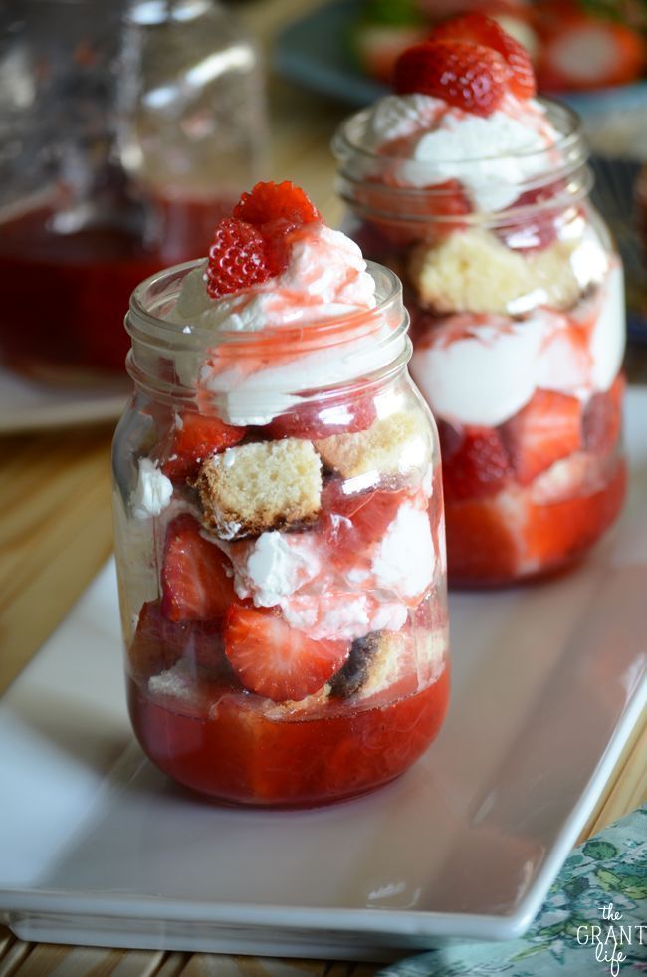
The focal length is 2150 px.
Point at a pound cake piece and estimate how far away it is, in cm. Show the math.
Position in the image: (492, 276)
Edge pixels: (408, 272), (575, 278)
Span in pixels = sqrt((575 - 408)^2 + (278 - 272)^2) = 167 px
Real span: about 4.8 cm
Distance = focal length * real span / span in pixels = 2150 * 4.8 / 167 = 61.8 cm
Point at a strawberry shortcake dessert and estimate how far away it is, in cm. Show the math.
Position in the image: (279, 517)
Edge pixels: (264, 183), (294, 801)
Span in pixels = sqrt((294 - 264)^2 + (801 - 183)^2) = 619 px
Real span: about 15.4 cm
Distance = focal length * real span / span in pixels = 2150 * 15.4 / 619 = 53.5 cm
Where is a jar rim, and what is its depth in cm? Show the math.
Position in the image: (255, 338)
Edge pixels: (125, 318), (402, 314)
Span in pixels = sqrt((402 - 125)^2 + (318 - 314)^2) = 277 px
Real span: about 6.8 cm
Distance = focal length * real span / span in pixels = 2150 * 6.8 / 277 = 52.8 cm
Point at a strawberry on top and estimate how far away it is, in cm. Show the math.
Position in the image: (467, 66)
Edge pixels: (395, 65), (532, 67)
Span in pixels = sqrt((532 - 395)^2 + (67 - 65)^2) = 137 px
Real span: about 4.0 cm
Distance = focal length * real span / span in pixels = 2150 * 4.0 / 137 = 62.8 cm
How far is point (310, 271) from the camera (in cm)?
53.0
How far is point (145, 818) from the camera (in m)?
0.559
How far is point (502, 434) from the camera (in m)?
0.633
